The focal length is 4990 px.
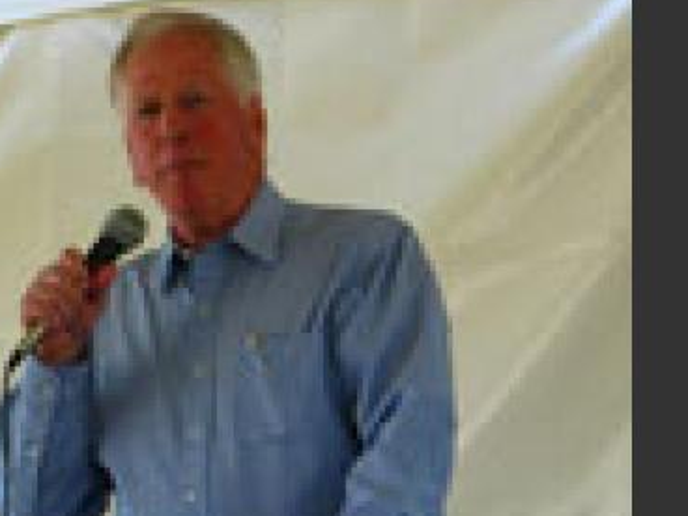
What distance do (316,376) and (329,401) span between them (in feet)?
0.13

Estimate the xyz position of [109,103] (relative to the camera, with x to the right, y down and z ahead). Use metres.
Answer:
(-0.40, -0.26, 8.49)

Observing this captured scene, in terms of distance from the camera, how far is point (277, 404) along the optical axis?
20.3ft

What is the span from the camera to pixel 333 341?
623 cm

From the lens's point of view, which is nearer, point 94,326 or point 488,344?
point 94,326

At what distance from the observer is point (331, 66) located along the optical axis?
8154 mm

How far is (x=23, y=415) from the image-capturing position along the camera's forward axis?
6458 mm

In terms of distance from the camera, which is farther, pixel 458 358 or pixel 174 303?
pixel 458 358

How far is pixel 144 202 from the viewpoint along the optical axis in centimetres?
845

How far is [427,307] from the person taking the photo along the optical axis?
20.2 ft

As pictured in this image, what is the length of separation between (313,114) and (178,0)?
370mm

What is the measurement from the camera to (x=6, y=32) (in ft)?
28.6

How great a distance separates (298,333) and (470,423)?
145 cm

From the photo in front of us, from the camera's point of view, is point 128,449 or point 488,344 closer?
point 128,449

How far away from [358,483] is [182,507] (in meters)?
0.50

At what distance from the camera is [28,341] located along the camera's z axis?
619 cm

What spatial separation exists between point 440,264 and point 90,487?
1376mm

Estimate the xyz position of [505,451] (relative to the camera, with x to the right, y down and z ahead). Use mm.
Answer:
(246, 295, 7608)

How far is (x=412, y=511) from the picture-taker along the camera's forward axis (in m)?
5.76

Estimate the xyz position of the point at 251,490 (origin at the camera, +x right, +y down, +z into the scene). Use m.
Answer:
(-0.11, 0.29, 6.17)

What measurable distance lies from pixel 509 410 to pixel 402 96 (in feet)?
2.17
